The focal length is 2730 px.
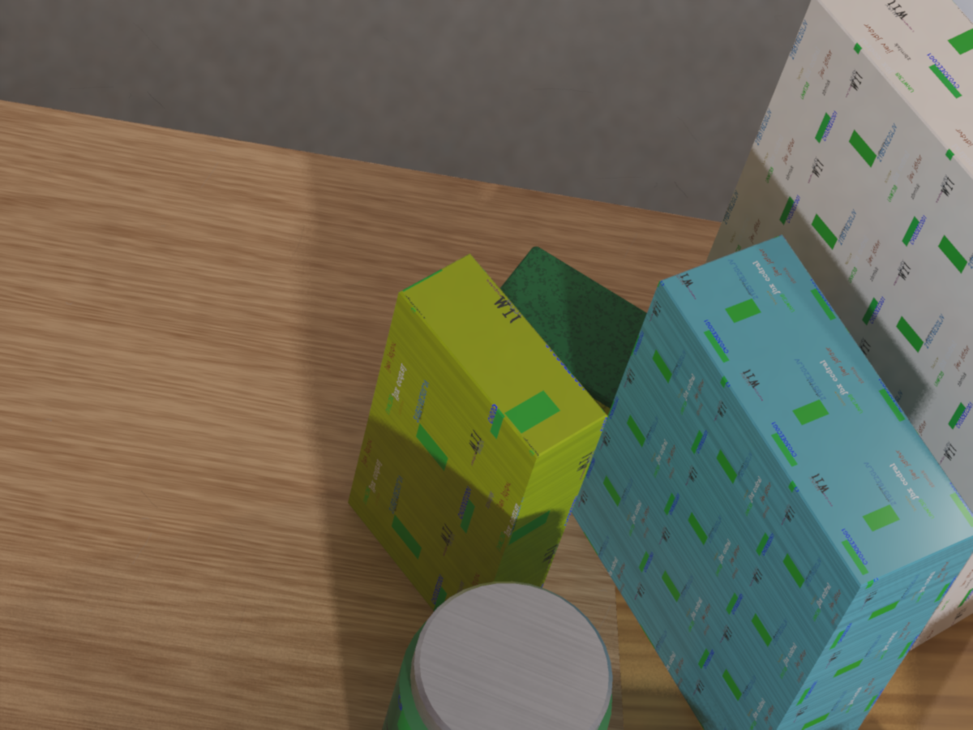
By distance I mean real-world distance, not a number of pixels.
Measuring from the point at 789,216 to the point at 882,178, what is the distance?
0.08 metres

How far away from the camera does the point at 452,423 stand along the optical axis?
1159mm

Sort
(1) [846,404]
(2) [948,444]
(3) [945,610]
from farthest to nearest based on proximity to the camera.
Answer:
(3) [945,610], (2) [948,444], (1) [846,404]

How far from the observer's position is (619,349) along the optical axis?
52.10 inches

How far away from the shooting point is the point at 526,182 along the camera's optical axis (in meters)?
1.82

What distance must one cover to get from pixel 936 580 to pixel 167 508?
1.207 ft

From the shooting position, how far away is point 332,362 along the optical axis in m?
1.33

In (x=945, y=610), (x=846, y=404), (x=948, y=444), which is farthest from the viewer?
(x=945, y=610)

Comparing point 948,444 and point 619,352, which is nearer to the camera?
point 948,444

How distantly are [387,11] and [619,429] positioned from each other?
0.54 meters

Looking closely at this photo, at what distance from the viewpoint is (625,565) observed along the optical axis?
1273 millimetres

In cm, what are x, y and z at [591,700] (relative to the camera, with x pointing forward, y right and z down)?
(108.9, 4.2, 13.4)

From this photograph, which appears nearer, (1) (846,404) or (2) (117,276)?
(1) (846,404)

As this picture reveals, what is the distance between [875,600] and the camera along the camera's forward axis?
1.10 m

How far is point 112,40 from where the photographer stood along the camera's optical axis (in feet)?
5.70

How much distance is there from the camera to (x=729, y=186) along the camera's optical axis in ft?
5.93

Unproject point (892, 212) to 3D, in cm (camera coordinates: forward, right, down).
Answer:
(116.0, 17.3, -6.5)

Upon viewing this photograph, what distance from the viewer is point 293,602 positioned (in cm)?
126.0

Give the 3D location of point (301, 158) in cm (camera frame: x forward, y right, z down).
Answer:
(139.7, -9.5, -10.6)

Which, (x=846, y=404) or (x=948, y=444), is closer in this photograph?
(x=846, y=404)

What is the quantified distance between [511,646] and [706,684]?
171mm

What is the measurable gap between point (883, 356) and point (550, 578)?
0.20 metres

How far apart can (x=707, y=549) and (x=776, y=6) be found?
559 millimetres
